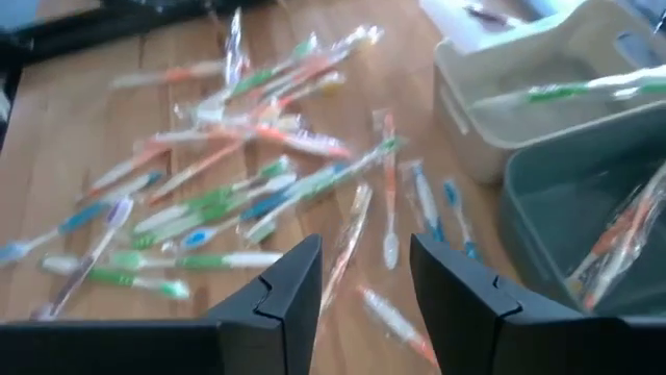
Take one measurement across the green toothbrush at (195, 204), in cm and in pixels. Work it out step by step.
Actual size ≈ 17.9 cm
Edge pixels: (134, 232), (290, 162)
Apparent size = √((290 − 134)² + (232 − 162)²) = 171 px
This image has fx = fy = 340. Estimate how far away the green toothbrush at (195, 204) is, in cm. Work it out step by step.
Depth = focal length × actual size / apparent size = 340 × 17.9 / 171 = 35.6 cm
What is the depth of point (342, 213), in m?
0.34
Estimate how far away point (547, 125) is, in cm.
36.4
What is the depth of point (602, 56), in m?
0.36
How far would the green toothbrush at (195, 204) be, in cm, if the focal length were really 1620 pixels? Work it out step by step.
Depth = focal length × actual size / apparent size = 1620 × 17.9 / 171 = 169.6 cm
